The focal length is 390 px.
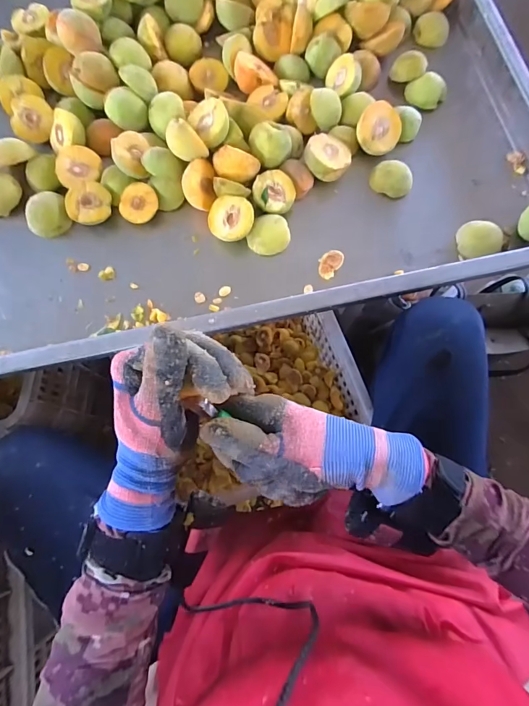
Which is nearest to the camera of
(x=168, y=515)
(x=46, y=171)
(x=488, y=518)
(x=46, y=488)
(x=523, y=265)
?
(x=488, y=518)

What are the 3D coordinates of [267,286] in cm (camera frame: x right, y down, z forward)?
(0.4, -8.6, 50.8)

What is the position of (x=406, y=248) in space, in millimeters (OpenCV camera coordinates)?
(192, -141, 530)

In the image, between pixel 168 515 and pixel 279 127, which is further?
pixel 279 127

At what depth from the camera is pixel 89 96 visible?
1.801 feet

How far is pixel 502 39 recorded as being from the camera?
57.5cm

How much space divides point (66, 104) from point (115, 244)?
0.219m

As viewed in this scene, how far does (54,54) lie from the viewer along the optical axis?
555 millimetres

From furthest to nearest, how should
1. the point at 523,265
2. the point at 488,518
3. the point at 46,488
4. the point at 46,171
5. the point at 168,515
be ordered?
1. the point at 46,171
2. the point at 523,265
3. the point at 46,488
4. the point at 168,515
5. the point at 488,518

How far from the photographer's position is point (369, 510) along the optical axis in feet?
1.006

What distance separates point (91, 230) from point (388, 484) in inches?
18.88

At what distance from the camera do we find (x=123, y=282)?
50.8cm

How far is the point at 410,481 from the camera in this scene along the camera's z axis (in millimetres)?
264

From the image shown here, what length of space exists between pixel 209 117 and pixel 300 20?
0.248 m

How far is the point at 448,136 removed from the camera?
0.578 m

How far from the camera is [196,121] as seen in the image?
50.2cm

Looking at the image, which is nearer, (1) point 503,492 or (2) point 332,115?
(1) point 503,492

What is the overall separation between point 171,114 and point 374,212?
0.303 m

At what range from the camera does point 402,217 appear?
545 millimetres

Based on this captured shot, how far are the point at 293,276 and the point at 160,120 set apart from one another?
0.280 metres

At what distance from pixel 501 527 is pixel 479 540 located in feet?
0.056

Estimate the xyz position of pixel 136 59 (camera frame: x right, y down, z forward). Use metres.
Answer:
(-0.181, -0.417, 0.558)

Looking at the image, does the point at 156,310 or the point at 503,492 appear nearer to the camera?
the point at 503,492
